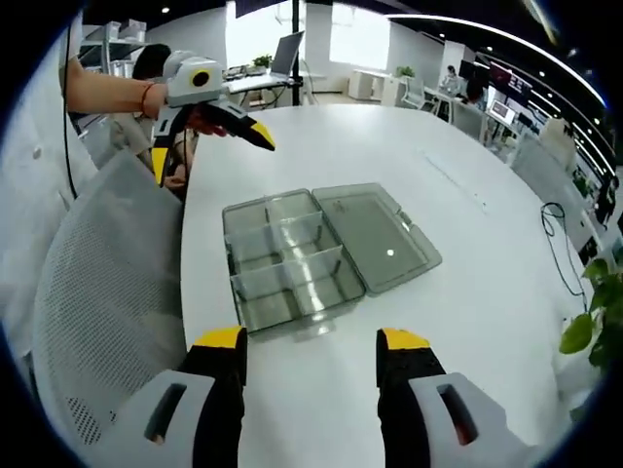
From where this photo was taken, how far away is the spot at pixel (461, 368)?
0.154 m.
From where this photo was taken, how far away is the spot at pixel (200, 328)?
0.186 m.
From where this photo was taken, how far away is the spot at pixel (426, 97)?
2.441 m.
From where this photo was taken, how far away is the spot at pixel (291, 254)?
0.251 m.
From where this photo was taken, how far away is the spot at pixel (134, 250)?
0.196 m.
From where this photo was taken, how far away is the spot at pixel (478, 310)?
0.199 m.
